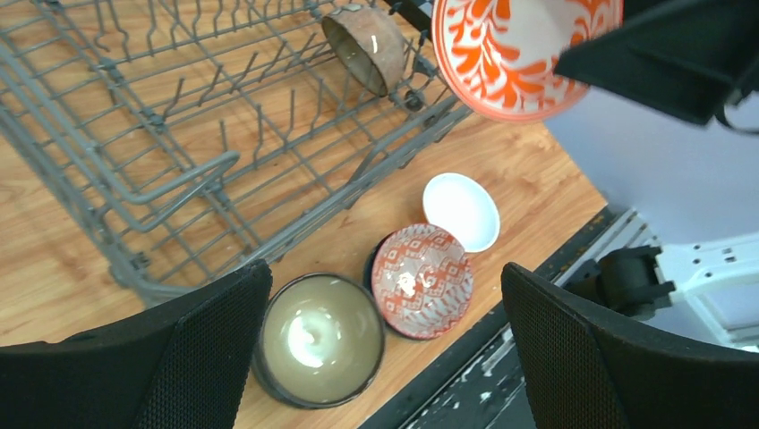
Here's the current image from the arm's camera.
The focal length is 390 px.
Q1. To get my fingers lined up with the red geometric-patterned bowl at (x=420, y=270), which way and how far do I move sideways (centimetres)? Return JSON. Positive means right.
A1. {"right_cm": 4}

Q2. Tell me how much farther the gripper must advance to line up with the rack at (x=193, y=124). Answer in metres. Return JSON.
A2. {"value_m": 0.31}

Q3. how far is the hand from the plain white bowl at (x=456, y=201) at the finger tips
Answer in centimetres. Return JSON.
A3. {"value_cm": 42}

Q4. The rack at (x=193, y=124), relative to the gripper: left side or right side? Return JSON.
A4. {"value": "left"}

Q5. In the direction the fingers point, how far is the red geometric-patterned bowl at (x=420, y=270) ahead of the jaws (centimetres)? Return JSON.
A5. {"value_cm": 16}

